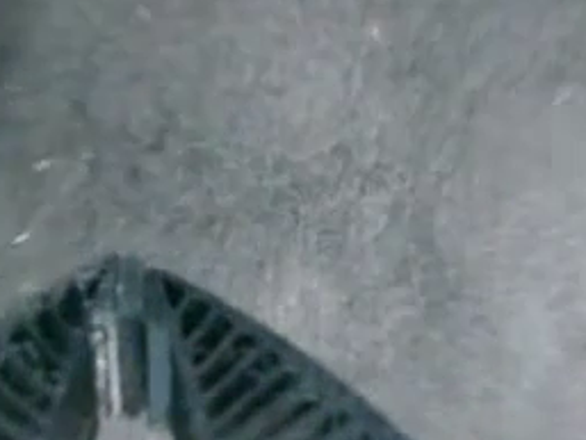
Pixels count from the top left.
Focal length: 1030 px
### distance from camera to pixel (210, 274) in cm? Round it. Just the number.
18

### From where this photo was taken, how far away is pixel (108, 80) in cm? Round it. Just the number.
17

### How far is pixel (19, 71) located from pixel (564, 133) in cm? Round it. Just the number.
9

### How far is pixel (564, 133) from where the picture was taken in cm? Round it. Just the number.
18

